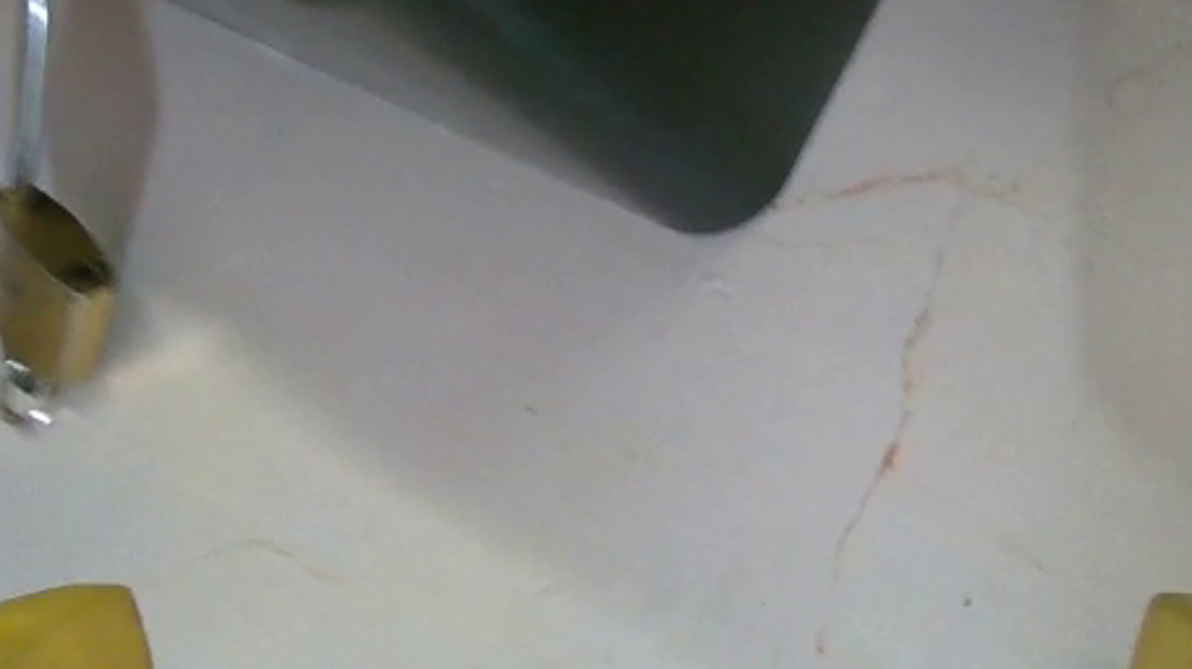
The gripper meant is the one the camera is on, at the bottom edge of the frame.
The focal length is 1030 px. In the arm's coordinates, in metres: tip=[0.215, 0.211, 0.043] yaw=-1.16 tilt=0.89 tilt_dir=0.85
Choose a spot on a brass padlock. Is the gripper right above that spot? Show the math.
Brass padlock: at (48, 275)
Spot straight below the gripper: (771, 635)
Offset right in the image ≈ -0.123 m
Offset up in the image ≈ 0.057 m
Image right, in the arm's axes = (cos(yaw), sin(yaw)) = (cos(-1.16), sin(-1.16)) = (0.399, -0.917)
Image up, in the arm's axes = (-sin(yaw), cos(yaw)) = (0.917, 0.399)
Move = offset right · image right + offset up · image up = -0.123 · (0.399, -0.917) + 0.057 · (0.917, 0.399) = (0.003, 0.136) m
Goal = tip + move = (0.215, 0.211) + (0.003, 0.136) = (0.218, 0.347) m
Length of the move = √(0.003² + 0.136²) = 0.136 m
Lined up (within 0.02 m)? 0.136 ≥ 0.02, so no
